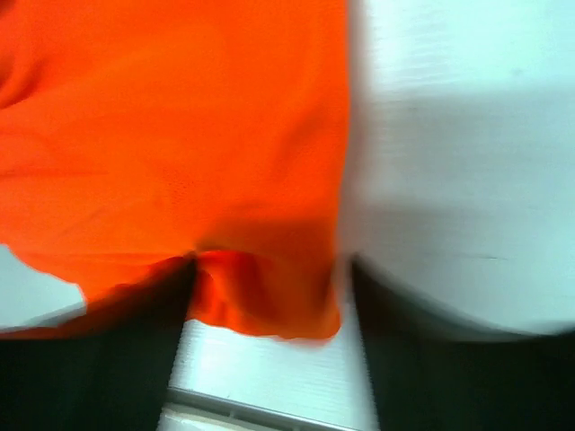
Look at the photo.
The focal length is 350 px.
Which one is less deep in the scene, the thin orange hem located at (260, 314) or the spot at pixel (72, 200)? The thin orange hem located at (260, 314).
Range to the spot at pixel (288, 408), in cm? 26.5 cm.
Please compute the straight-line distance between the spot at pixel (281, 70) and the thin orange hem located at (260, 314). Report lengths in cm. 12.1 cm.
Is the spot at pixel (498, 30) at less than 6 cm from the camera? No.
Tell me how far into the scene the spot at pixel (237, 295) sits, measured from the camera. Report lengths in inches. 7.3 in.
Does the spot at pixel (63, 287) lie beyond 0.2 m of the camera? Yes.
